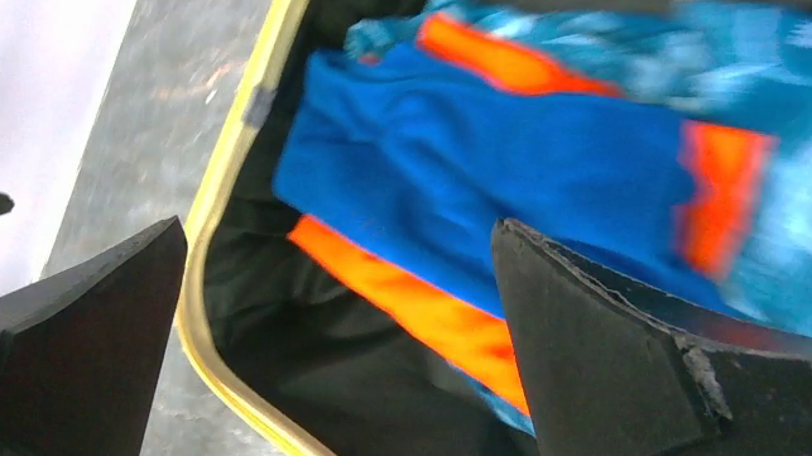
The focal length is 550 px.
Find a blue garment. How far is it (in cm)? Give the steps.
Location: (424, 156)
Edges: (287, 140), (673, 234)
Span in the image = √((673 − 287)² + (234 − 140)²) = 397 px
Real span ≈ 26.2 cm
Depth = focal length × real span / span in the image = 550 × 26.2 / 397 = 36.3 cm
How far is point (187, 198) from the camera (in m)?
0.57
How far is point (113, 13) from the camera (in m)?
0.76
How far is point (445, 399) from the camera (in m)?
0.37
